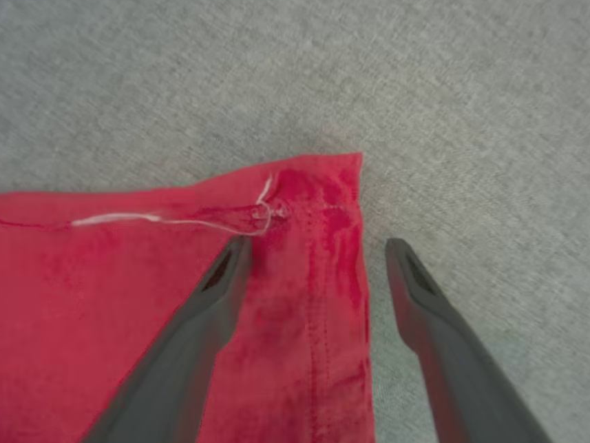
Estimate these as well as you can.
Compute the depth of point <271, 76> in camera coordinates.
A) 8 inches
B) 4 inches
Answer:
B) 4 inches
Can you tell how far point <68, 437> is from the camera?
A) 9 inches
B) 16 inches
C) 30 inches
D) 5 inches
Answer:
D) 5 inches
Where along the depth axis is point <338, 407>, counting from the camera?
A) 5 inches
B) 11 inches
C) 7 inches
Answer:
A) 5 inches
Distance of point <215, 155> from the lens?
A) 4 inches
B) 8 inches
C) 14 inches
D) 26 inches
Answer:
A) 4 inches
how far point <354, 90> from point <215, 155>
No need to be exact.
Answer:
2 inches.
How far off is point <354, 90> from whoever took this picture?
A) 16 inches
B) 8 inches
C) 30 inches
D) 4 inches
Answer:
D) 4 inches
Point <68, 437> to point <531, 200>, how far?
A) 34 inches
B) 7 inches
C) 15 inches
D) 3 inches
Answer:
B) 7 inches
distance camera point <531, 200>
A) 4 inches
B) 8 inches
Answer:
A) 4 inches
